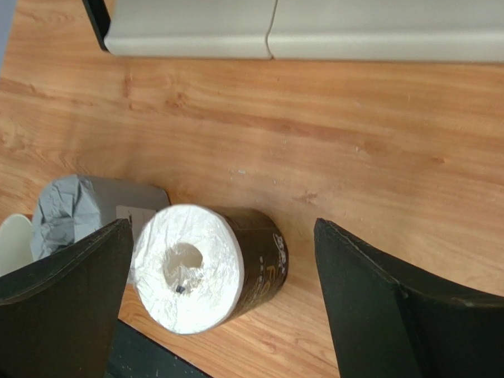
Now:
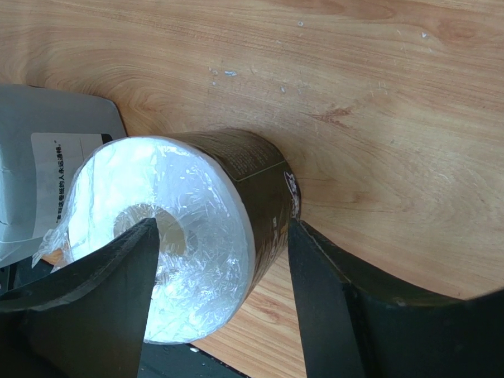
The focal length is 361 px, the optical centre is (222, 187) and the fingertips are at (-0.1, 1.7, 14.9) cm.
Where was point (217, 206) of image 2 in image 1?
[224, 244]
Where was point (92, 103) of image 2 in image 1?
[152, 190]
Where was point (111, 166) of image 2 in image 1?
[163, 221]
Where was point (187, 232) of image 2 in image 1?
[205, 259]
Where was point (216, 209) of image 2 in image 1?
[223, 246]
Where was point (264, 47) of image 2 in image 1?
[262, 156]
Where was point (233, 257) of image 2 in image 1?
[230, 273]
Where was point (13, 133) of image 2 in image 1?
[107, 205]
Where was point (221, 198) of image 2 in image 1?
[226, 239]
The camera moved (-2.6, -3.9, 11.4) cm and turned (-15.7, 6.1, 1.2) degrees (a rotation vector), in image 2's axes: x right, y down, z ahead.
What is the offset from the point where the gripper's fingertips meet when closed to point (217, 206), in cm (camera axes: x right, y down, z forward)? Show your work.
In image 1: (224, 244)
Lens distortion: small
Without the rotation = (224, 244) rotated by (15.7, -6.1, -1.2) degrees = (185, 145)
Shift in y = 145 - 206 = -61 px
Pixels from centre = 145 - 187 = -42 px
Depth = (focal length * move down - pixels from centre * move ahead) / shift = (361 * (-3.9) - (-42) * 11.4) / (-61) = (-1407.9 - (-478.8)) / (-61) = -929.1 / (-61) = 15.2 cm
Right of the camera = (x - centre x) * depth / focal length = (217 - 222) * 15.2 / 361 = -0.2 cm
Down from the camera = (y - centre y) * depth / focal length = (206 - 187) * 15.2 / 361 = 0.8 cm
From the fingertips = (right, down, depth) - fingertips = (-0.2, 0.8, 15.2) - (-0.1, 1.7, 14.9) = (-0.1, -0.9, 0.3) cm
Would closing now pinch that exact spot? maybe
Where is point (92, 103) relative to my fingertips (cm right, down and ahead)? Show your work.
In image 1: (152, 190)
Lens distortion: small, but the shift is too small to rely on once the turn is undone
Depth ~ 26.4 cm
Right of the camera = (x - centre x) * depth / focal length = (92 - 222) * 26.4 / 361 = -9.5 cm
Down from the camera = (y - centre y) * depth / focal length = (103 - 187) * 26.4 / 361 = -6.1 cm
From the fingertips = (right, down, depth) - fingertips = (-9.5, -6.1, 26.4) - (-0.1, 1.7, 14.9) = (-9.4, -7.8, 11.5) cm
Would closing now pinch that exact spot? no
